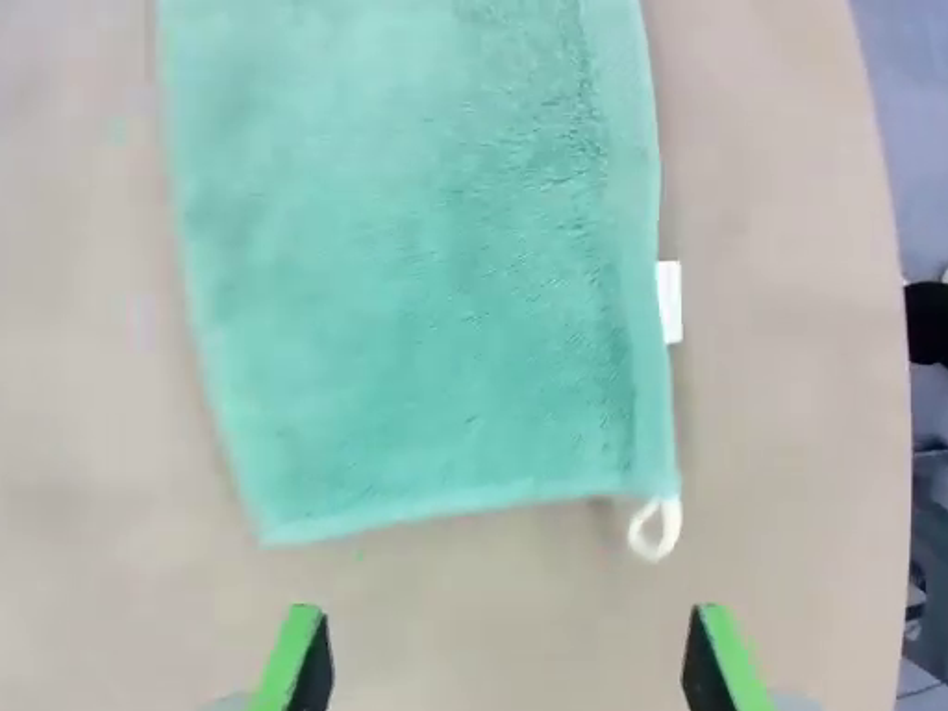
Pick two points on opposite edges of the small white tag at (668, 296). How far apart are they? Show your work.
Actual size ≈ 3.1 cm
Endpoints: (668, 261), (670, 343)
Apparent size = √((670 − 668)² + (343 − 261)²) = 82 px
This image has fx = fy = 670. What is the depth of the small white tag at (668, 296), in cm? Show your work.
Distance from the camera = focal length × actual size / apparent size = 670 × 3.1 / 82 = 25.3 cm
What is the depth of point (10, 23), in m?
0.201
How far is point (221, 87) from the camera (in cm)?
21.6
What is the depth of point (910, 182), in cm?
104.9
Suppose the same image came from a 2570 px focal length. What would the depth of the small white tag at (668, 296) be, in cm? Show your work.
Distance from the camera = focal length × actual size / apparent size = 2570 × 3.1 / 82 = 97.2 cm
